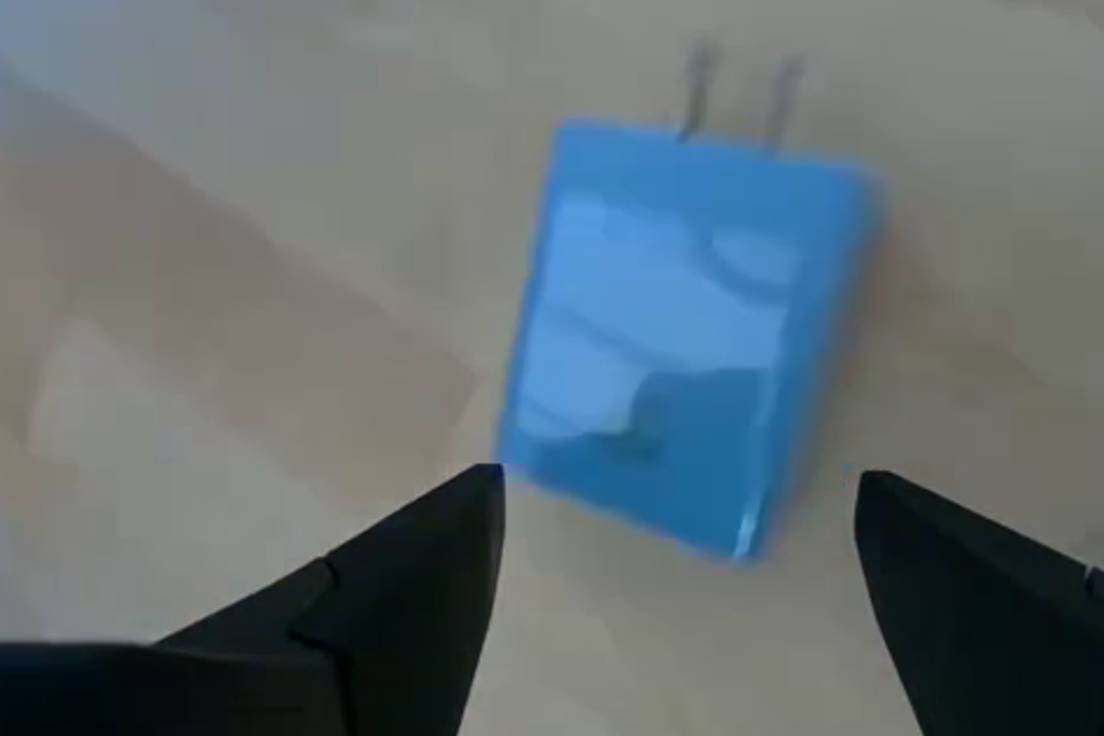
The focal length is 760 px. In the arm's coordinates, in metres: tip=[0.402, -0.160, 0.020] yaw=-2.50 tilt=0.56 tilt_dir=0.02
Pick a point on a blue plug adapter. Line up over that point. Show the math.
Blue plug adapter: at (683, 329)
Going straight down, the gripper lands at: (677, 499)
Gap right in the image: about 0.003 m
Gap up in the image: about 0.024 m
Image right, in the arm's axes = (cos(yaw), sin(yaw)) = (cos(-2.50), sin(-2.50)) = (-0.801, -0.598)
Image up, in the arm's axes = (-sin(yaw), cos(yaw)) = (0.598, -0.801)
Move = gap right * image right + gap up * image up = 0.003 * (-0.801, -0.598) + 0.024 * (0.598, -0.801) = (0.012, -0.021) m
Goal = tip + move = (0.402, -0.160) + (0.012, -0.021) = (0.414, -0.181) m
Distance to move = sqrt(0.012^2 + (-0.021)^2) = 0.024 m
Lined up to begin with (within 0.02 m)? 0.024 >= 0.02, so no
